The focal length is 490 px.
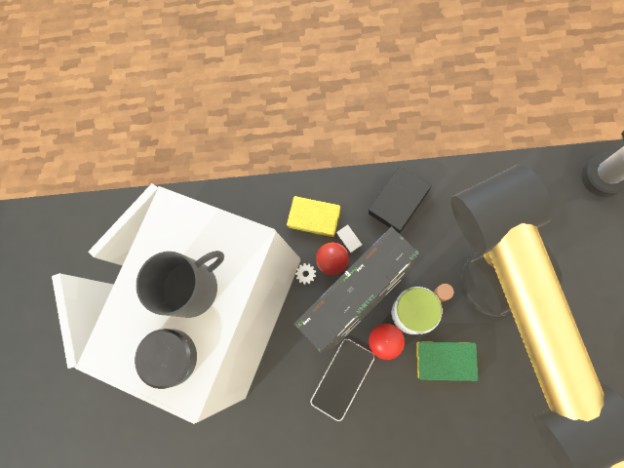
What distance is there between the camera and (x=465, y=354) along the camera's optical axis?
3.021 feet

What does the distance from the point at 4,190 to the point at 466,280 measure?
2.059 metres

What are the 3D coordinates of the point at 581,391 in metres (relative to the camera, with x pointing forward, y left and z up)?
(0.706, -0.392, -0.229)

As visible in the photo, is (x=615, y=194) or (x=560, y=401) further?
(x=615, y=194)

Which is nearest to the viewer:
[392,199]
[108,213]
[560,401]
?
[560,401]

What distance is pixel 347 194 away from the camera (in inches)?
41.40

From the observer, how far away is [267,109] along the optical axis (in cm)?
207.2

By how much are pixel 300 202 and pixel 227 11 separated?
5.049 ft

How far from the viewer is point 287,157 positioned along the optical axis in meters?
2.017

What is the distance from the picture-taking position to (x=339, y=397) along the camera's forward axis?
0.960m

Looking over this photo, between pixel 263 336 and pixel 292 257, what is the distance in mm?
164

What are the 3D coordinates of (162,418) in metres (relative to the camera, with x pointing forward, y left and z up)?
(0.999, 0.308, -0.380)

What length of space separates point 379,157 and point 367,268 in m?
1.304

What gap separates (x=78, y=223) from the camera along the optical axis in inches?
43.75

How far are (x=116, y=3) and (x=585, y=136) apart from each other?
7.012 ft

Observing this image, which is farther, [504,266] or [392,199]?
[392,199]

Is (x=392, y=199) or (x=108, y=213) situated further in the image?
(x=108, y=213)

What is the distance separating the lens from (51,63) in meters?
2.248

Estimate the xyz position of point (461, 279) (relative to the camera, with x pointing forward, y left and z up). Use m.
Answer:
(0.971, -0.299, -0.091)

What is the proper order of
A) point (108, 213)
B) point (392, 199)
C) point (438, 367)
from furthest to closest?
point (108, 213) > point (392, 199) > point (438, 367)

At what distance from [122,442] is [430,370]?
642 mm

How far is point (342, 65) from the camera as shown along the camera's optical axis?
6.804 feet

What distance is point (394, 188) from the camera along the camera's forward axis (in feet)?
3.291
